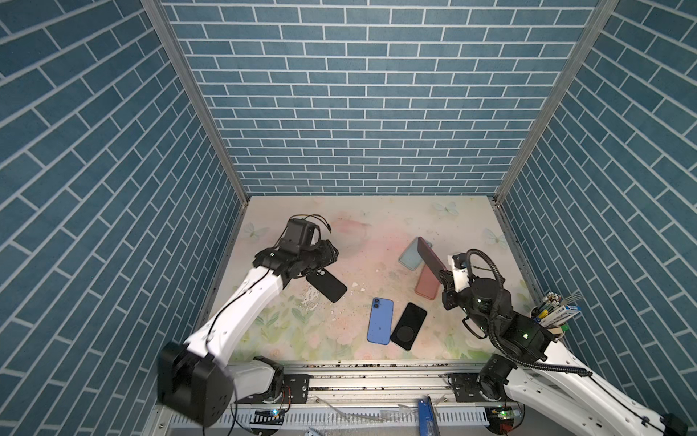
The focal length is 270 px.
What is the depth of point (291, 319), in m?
0.885
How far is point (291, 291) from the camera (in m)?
0.951
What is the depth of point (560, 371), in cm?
47.9
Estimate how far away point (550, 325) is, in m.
0.763
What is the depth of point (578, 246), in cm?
82.3
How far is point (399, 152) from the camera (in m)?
1.080
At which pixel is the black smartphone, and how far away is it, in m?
(409, 324), 0.870 m
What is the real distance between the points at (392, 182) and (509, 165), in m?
0.497
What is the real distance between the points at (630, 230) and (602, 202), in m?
0.106
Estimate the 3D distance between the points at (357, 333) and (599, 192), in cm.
81.6
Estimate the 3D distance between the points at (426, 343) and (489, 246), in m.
0.489
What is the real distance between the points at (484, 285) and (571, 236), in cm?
51.3
